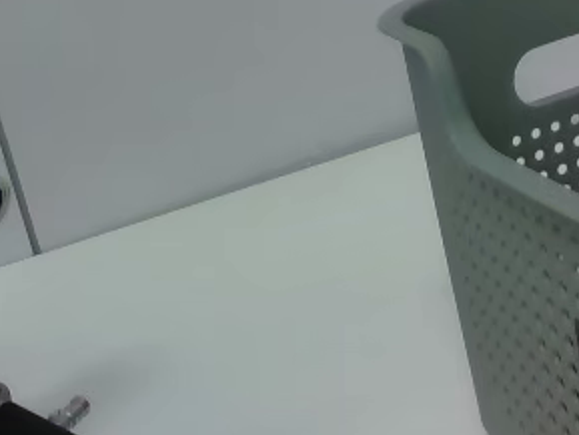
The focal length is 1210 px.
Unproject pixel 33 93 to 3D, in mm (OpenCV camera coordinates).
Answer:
(-185, -90, 863)

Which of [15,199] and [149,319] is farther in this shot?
[15,199]

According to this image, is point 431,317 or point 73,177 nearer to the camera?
point 431,317

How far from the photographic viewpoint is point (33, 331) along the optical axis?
778mm

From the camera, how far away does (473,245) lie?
48.4cm

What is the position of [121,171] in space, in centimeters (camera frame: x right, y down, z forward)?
(-12.6, -3.4, 90.4)

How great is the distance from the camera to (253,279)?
0.776m

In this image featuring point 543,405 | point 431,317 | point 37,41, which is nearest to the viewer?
point 543,405

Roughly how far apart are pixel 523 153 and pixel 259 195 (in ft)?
1.219

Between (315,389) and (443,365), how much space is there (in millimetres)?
66

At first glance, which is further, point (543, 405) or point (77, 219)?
point (77, 219)

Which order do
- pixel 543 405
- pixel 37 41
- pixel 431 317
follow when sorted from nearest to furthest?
pixel 543 405, pixel 431 317, pixel 37 41

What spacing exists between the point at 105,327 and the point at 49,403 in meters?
0.086

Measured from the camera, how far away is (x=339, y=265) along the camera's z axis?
772 mm

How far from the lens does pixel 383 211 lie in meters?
0.833

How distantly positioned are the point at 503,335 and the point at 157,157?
18.36 inches

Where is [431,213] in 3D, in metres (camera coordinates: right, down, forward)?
(0.093, -0.003, 0.812)

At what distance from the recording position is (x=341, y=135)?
94.6cm

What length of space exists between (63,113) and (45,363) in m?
0.219

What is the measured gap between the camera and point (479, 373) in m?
0.534

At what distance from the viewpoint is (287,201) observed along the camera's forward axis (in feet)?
2.903

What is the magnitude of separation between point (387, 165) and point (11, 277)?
11.38 inches

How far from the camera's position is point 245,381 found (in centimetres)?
66.2
